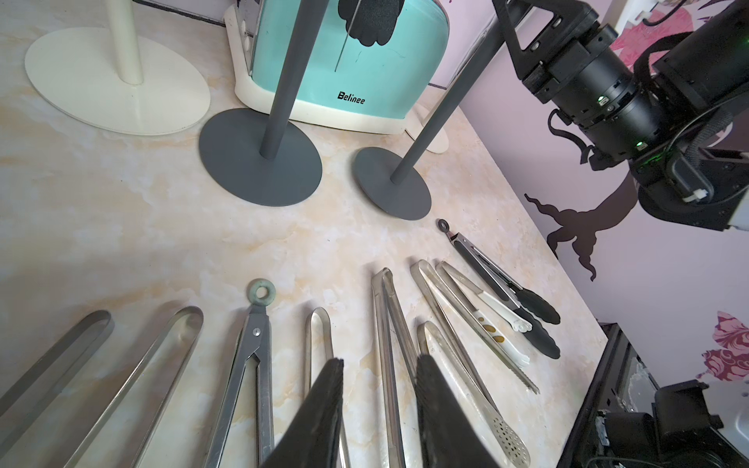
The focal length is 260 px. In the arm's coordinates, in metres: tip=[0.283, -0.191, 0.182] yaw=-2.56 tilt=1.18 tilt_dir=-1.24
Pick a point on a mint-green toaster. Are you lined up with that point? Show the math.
Mint-green toaster: at (360, 94)
Spot straight below the gripper: (273, 406)
Gap right in the picture ~ 0.023 m
Gap up in the picture ~ 0.341 m
Picture right, in the arm's axes = (cos(yaw), sin(yaw)) = (cos(-2.56), sin(-2.56)) = (-0.836, -0.549)
Picture up, in the arm's axes = (-sin(yaw), cos(yaw)) = (0.549, -0.836)
Move = gap right * picture right + gap up * picture up = 0.023 * (-0.836, -0.549) + 0.341 * (0.549, -0.836) = (0.168, -0.298) m
Target = tip + move = (0.283, -0.191) + (0.168, -0.298) = (0.451, -0.489) m
Distance to move = sqrt(0.168**2 + (-0.298)**2) = 0.342 m
Lined up (within 0.02 m)? 0.342 >= 0.02, so no
